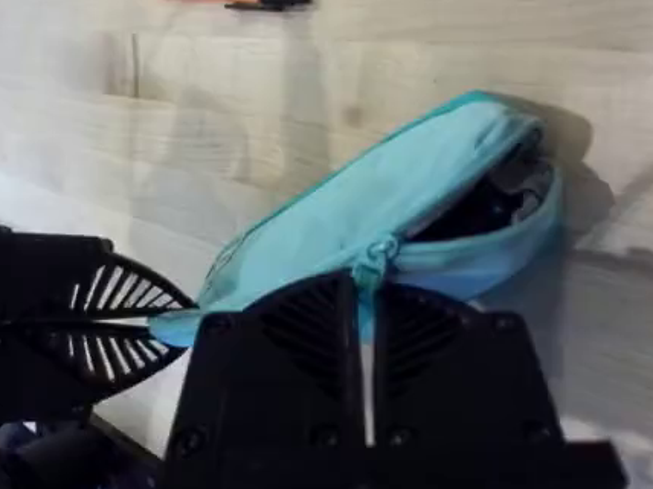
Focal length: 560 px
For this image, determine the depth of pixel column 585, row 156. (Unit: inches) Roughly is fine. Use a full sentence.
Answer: Measured from the camera, pixel column 585, row 156 is 9 inches away.
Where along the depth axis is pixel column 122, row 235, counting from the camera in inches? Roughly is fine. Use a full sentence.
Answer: In camera coordinates, pixel column 122, row 235 has a depth of 18 inches.
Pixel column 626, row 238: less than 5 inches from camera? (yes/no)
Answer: no
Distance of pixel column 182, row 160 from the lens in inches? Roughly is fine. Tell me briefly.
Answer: The depth of pixel column 182, row 160 is 16 inches.
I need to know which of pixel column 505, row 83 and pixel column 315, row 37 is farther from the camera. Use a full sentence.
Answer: Of pixel column 505, row 83 and pixel column 315, row 37, the more distant from the viewpoint is pixel column 315, row 37.
